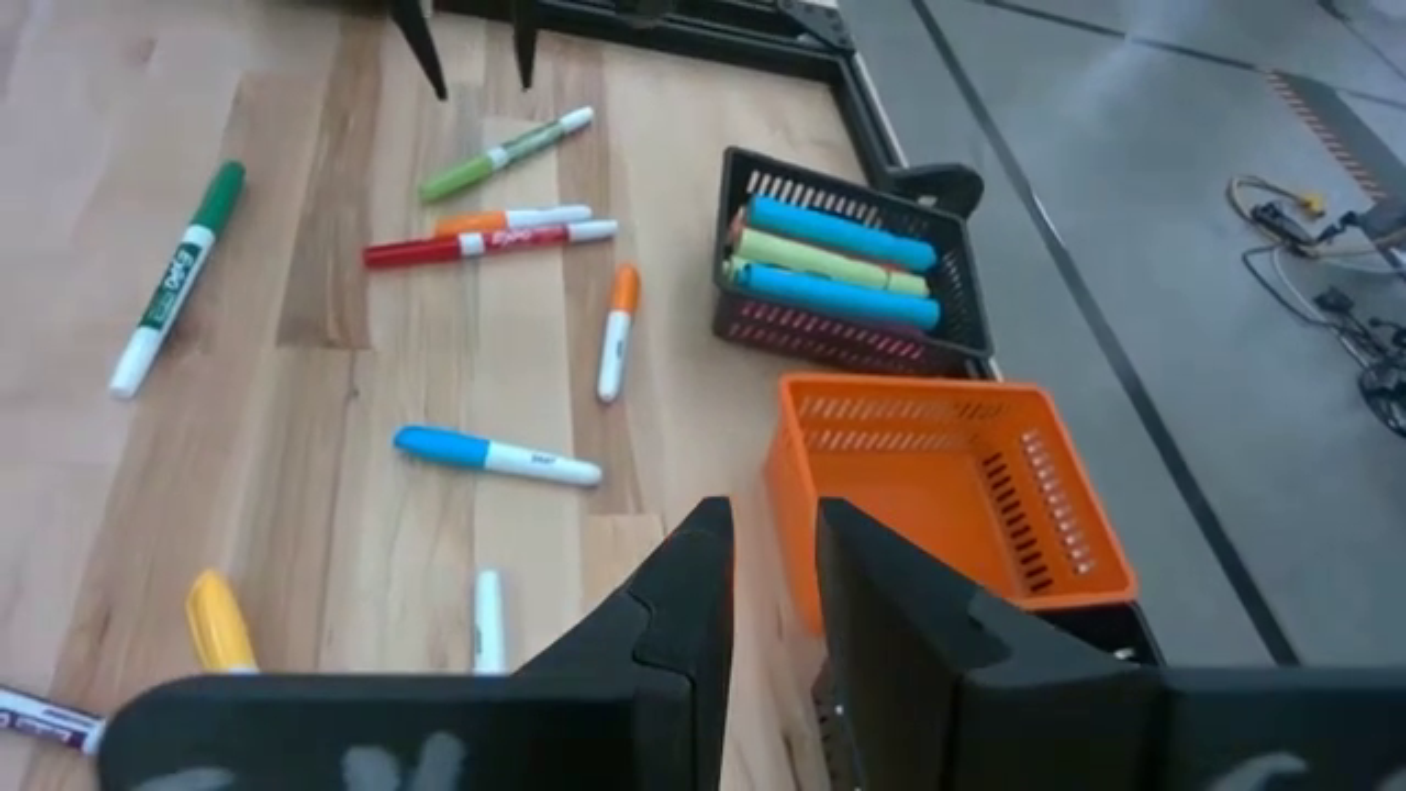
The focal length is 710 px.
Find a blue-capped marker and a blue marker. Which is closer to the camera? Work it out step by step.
Blue-capped marker: at (442, 447), depth ~ 30.2 cm
Blue marker: at (778, 218), depth ~ 41.3 cm
Depths: 30.2 < 41.3
Closer to the camera: blue-capped marker
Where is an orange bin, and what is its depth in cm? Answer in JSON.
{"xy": [945, 451], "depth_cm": 38.9}
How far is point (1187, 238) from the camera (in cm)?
240.7
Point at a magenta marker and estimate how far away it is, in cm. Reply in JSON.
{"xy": [56, 723], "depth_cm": 21.8}
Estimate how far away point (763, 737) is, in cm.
28.7
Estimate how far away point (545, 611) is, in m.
0.289
